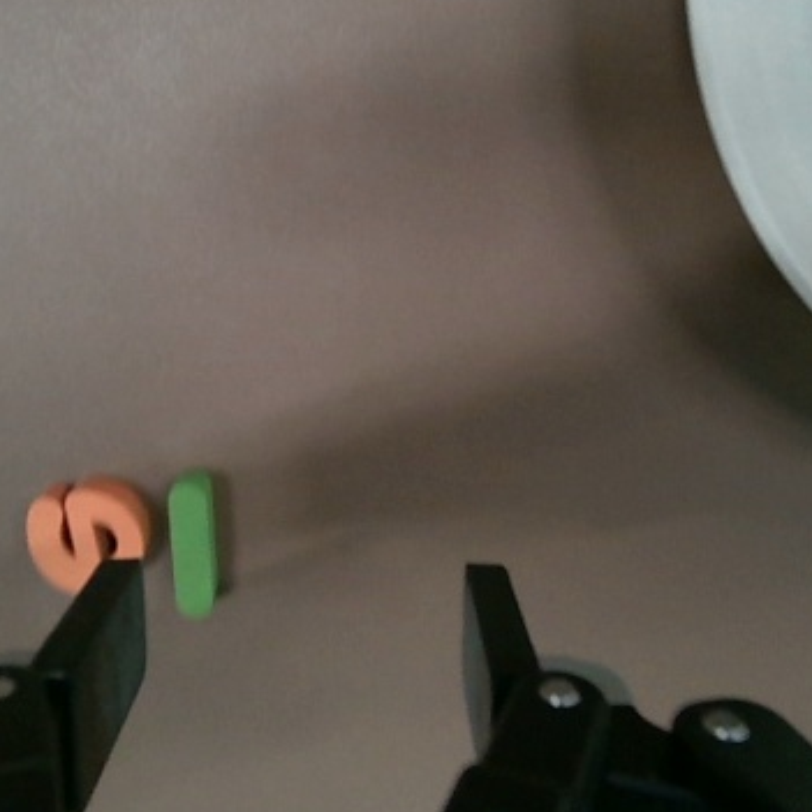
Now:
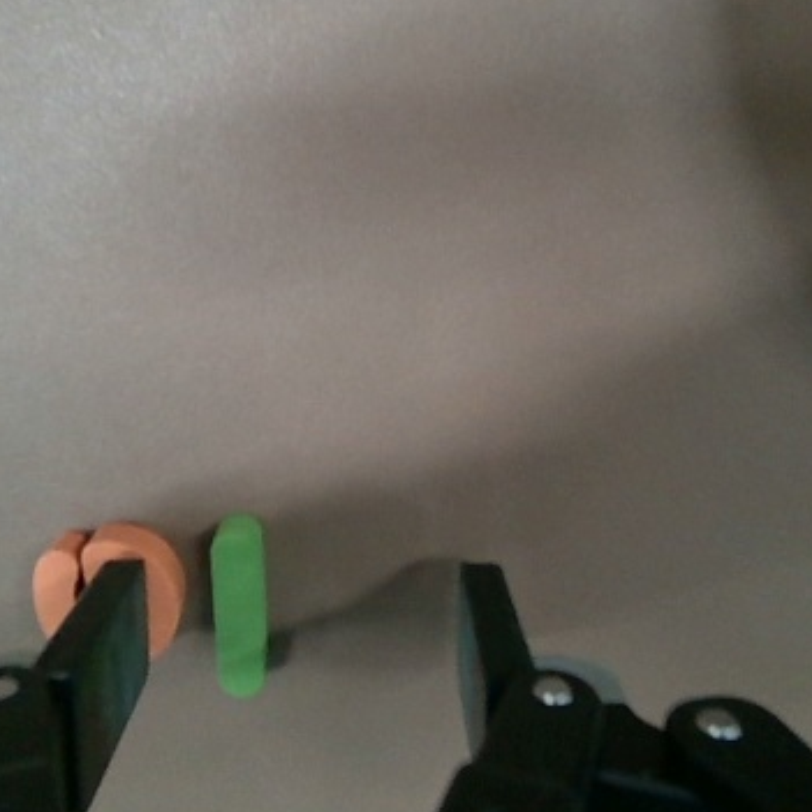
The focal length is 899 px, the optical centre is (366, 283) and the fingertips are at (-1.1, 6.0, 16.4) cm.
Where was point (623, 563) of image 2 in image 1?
[519, 518]
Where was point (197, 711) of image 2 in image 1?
[157, 631]
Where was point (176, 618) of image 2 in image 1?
[141, 556]
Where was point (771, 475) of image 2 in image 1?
[635, 448]
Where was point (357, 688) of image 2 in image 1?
[293, 609]
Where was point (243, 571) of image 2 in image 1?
[197, 514]
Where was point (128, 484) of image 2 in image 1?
[104, 445]
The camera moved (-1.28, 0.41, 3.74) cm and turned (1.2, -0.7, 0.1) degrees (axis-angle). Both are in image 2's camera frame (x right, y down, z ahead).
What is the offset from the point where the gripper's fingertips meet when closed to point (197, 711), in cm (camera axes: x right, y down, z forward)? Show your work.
Same point in image 1: (157, 631)
Lens distortion: small
Corrected for the turn = (157, 631) rotated by (-1.2, 0.7, -0.1) degrees = (167, 652)
Disparity in y = 652 - 711 = -59 px
Pixels from centre = 652 - 283 = 369 px
Depth = (focal length · move down - pixels from centre · move ahead) / disparity = (899 · 0.41 - 369 · 3.74) / (-59) = (368.59 - 1380.06) / (-59) = -1011.47 / (-59) = 17.1 cm
Right of the camera = (x - centre x) · depth / focal length = (197 - 366) · 17.1 / 899 = -3.2 cm
Down from the camera = (y - centre y) · depth / focal length = (711 - 283) · 17.1 / 899 = 8.1 cm
From the fingertips = (right, down, depth) - fingertips = (-3.2, 8.1, 17.1) - (-1.1, 6.0, 16.4) = (-2.1, 2.1, 0.7) cm
Between the fingers? no
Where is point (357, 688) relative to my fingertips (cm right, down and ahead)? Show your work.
Same point in image 1: (293, 609)
Lens distortion: small
Corrected for the turn = (293, 609) rotated by (-1.2, 0.7, -0.1) degrees = (304, 630)
Disparity in y = 630 - 688 = -58 px
Pixels from centre = 630 - 283 = 347 px
Depth = (focal length · move down - pixels from centre · move ahead) / disparity = (899 · 0.41 - 347 · 3.74) / (-58) = (368.59 - 1297.78) / (-58) = -929.19 / (-58) = 16.0 cm
Right of the camera = (x - centre x) · depth / focal length = (357 - 366) · 16.0 / 899 = -0.2 cm
Down from the camera = (y - centre y) · depth / focal length = (688 - 283) · 16.0 / 899 = 7.2 cm
From the fingertips = (right, down, depth) - fingertips = (-0.2, 7.2, 16.0) - (-1.1, 6.0, 16.4) = (0.9, 1.2, -0.4) cm
Between the fingers? maybe
